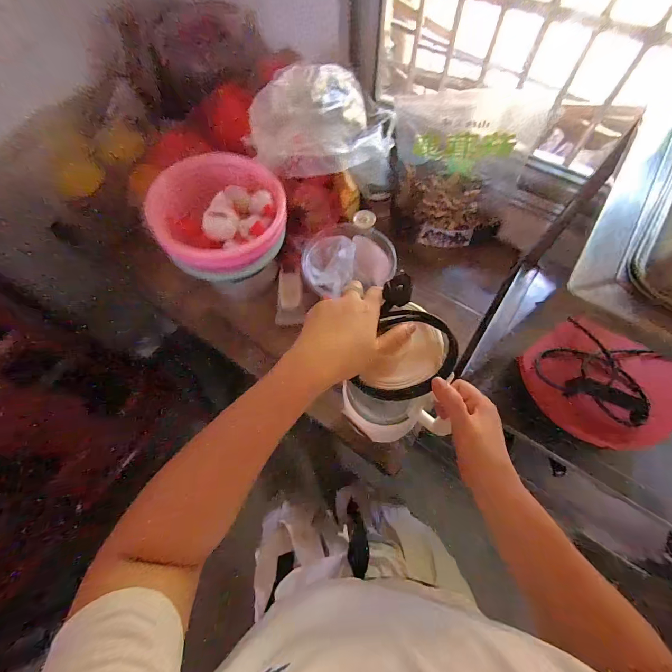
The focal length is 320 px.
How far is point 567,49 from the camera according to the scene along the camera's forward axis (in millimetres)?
692

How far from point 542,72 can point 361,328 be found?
2.850 feet

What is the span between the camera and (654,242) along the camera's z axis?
0.34 metres

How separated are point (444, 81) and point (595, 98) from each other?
1.185 ft

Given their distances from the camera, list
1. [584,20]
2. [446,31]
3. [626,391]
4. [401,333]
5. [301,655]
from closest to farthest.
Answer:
[301,655], [401,333], [626,391], [584,20], [446,31]

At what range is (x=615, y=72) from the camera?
69.6cm

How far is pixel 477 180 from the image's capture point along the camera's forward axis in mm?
797

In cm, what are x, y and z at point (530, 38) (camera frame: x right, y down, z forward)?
(43.7, -66.9, 72.5)

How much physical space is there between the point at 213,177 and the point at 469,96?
719mm

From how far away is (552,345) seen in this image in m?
0.59

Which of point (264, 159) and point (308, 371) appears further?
point (264, 159)

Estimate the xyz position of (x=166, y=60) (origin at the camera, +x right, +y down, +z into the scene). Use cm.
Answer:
(-43.7, -70.9, 83.0)

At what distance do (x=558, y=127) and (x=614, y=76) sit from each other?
306mm

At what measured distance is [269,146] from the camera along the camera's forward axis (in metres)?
0.68

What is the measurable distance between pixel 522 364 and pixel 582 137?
25.12 inches

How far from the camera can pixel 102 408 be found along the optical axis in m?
0.51

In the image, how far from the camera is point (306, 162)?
0.68 metres

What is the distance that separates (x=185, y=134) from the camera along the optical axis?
915mm

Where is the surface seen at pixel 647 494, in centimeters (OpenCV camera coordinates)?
(58.6, 29.8, 60.6)

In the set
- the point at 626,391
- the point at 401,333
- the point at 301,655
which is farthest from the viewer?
the point at 626,391

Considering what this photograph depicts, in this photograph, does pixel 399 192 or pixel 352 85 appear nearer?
pixel 352 85

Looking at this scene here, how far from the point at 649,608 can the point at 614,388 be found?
392mm

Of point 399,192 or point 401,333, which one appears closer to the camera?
point 401,333
